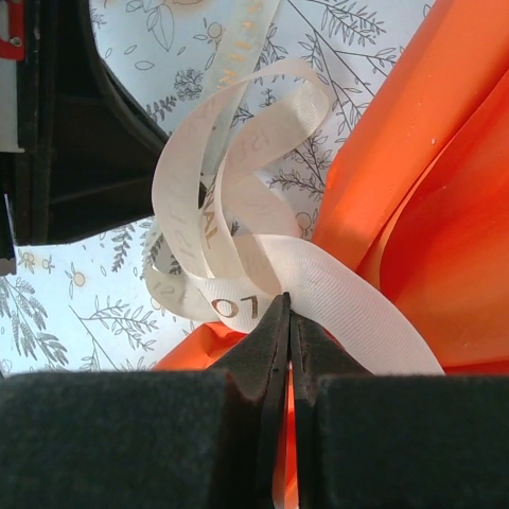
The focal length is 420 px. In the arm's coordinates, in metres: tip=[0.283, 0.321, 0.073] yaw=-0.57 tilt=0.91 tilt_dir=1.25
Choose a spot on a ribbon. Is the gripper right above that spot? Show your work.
Ribbon: at (368, 308)
Spot straight below the gripper: (327, 292)
Offset right in the image ≈ 0.029 m
Offset up in the image ≈ 0.002 m
Image right, in the arm's axes = (cos(yaw), sin(yaw)) = (cos(-0.57), sin(-0.57)) = (0.842, -0.540)
Image up, in the arm's axes = (-sin(yaw), cos(yaw)) = (0.540, 0.842)
Move = offset right × image right + offset up × image up = 0.029 × (0.842, -0.540) + 0.002 × (0.540, 0.842) = (0.025, -0.014) m
Goal = tip + move = (0.283, 0.321) + (0.025, -0.014) = (0.308, 0.307) m
Length of the move = √(0.025² + (-0.014)²) = 0.029 m
Lined up (within 0.02 m)? 0.029 ≥ 0.02, so no
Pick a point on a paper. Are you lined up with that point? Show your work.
Paper: at (485, 191)
Spot straight below the gripper: (327, 292)
Offset right in the image ≈ 0.069 m
Offset up in the image ≈ 0.046 m
Image right, in the arm's axes = (cos(yaw), sin(yaw)) = (cos(-0.57), sin(-0.57)) = (0.842, -0.540)
Image up, in the arm's axes = (-sin(yaw), cos(yaw)) = (0.540, 0.842)
Move = offset right × image right + offset up × image up = 0.069 × (0.842, -0.540) + 0.046 × (0.540, 0.842) = (0.083, 0.001) m
Goal = tip + move = (0.283, 0.321) + (0.083, 0.001) = (0.366, 0.322) m
Length of the move = √(0.083² + 0.001²) = 0.083 m
Lined up (within 0.02 m)? 0.083 ≥ 0.02, so no
